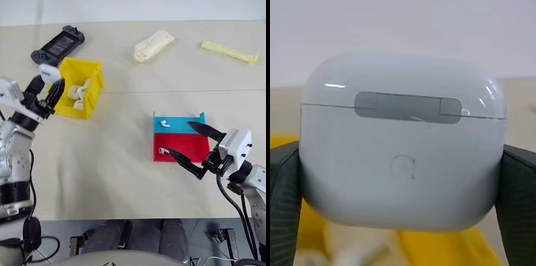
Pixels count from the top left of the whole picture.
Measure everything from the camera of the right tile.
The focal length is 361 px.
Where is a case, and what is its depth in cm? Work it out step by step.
Pixel: (402, 140)
Edge pixels: (300, 136), (502, 148)
Span in pixels = √((502 - 300)² + (148 - 136)²) = 202 px
Physical span ≈ 5.0 cm
Depth = focal length × physical span / span in pixels = 361 × 5.0 / 202 = 8.9 cm
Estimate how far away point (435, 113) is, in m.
0.085
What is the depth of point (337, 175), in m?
0.089
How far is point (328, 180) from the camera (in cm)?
8.9
